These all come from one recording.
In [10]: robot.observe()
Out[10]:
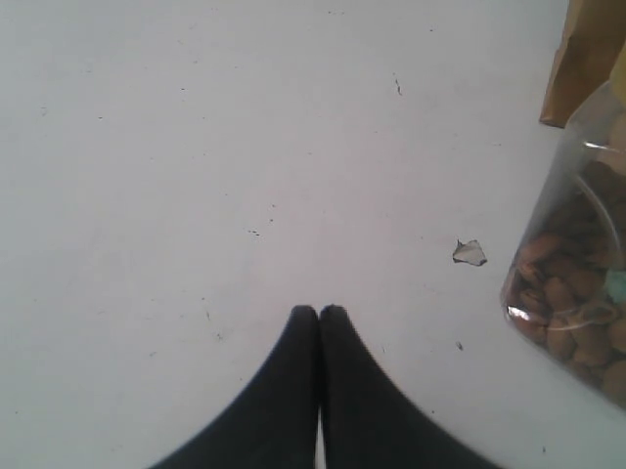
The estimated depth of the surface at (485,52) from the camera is 49.8 centimetres.
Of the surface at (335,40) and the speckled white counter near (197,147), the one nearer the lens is the speckled white counter near (197,147).
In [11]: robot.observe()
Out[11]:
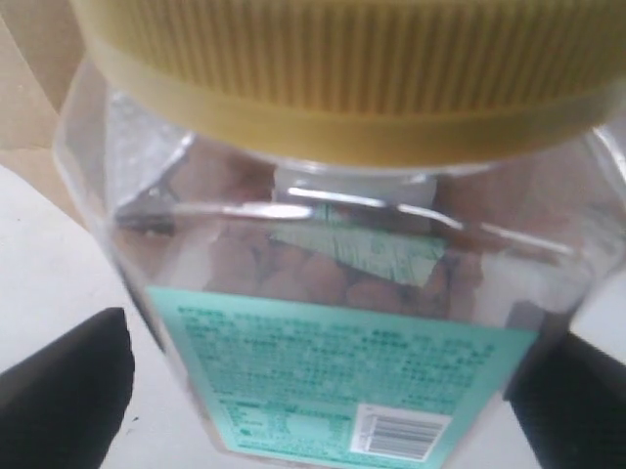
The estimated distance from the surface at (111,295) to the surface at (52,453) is 12.5 centimetres.
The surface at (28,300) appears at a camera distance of 20.4 centimetres.
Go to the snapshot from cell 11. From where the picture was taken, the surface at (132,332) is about 19.5 centimetres away.
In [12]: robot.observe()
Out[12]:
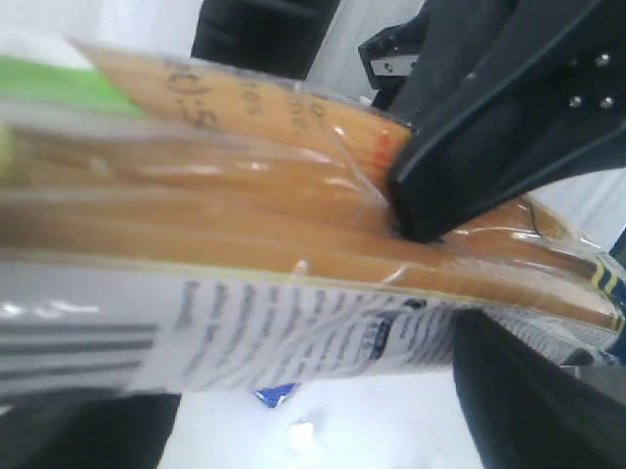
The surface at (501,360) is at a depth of 9.3 centimetres.
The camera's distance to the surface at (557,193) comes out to 168.5 centimetres.
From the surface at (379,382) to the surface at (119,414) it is 41.7 centimetres.
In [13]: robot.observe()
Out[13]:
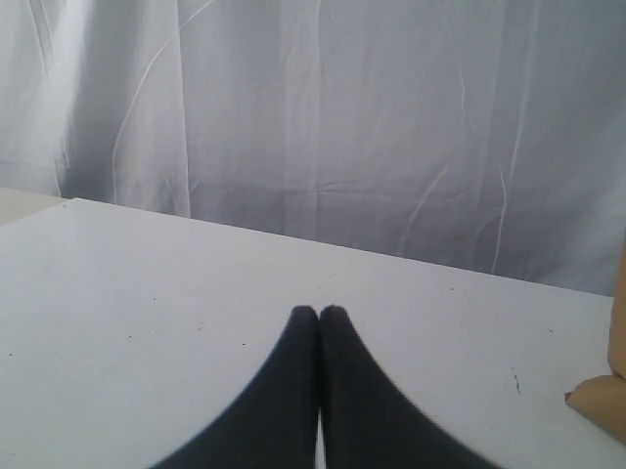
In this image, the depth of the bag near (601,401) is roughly 42.0 centimetres.
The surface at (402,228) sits 83.1 centimetres from the camera.
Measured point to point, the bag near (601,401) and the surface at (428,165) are 44.2 centimetres apart.
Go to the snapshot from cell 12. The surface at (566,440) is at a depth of 7.0 centimetres.
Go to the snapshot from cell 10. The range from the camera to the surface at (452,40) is 52.1 centimetres.
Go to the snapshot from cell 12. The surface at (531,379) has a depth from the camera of 8.3 centimetres.
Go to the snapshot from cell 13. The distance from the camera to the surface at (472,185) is 78.1 centimetres.
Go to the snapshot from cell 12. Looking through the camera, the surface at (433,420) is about 45.5 centimetres away.
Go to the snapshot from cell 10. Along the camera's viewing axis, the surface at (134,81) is 48.2 centimetres out.
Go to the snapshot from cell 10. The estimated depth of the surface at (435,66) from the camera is 48.0 centimetres.
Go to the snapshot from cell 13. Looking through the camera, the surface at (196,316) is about 53.8 centimetres away.
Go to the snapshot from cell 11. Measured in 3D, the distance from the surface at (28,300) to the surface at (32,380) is 14.1 centimetres.
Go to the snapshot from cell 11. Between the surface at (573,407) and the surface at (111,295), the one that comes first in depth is the surface at (573,407).
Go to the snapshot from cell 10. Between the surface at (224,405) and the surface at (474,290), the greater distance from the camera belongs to the surface at (474,290).
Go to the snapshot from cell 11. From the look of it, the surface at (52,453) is 8.6 centimetres from the camera.
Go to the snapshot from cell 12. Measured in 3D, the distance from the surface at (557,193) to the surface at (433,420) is 145.7 centimetres.
